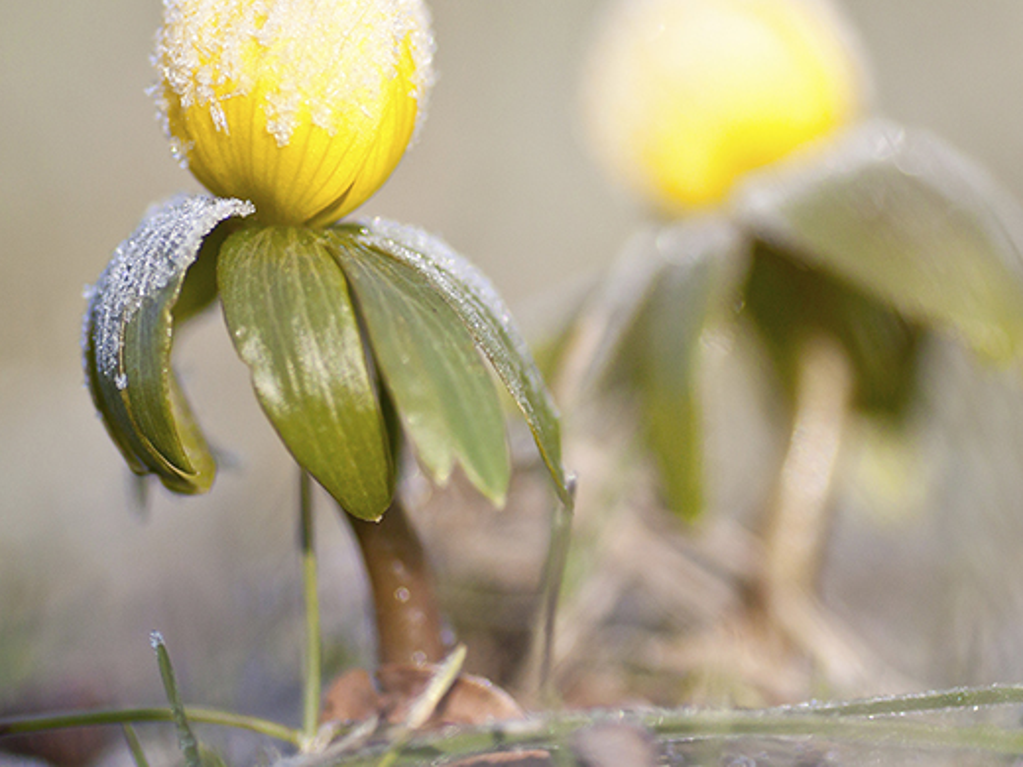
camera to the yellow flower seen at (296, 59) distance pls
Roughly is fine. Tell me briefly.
Maybe 98 millimetres.
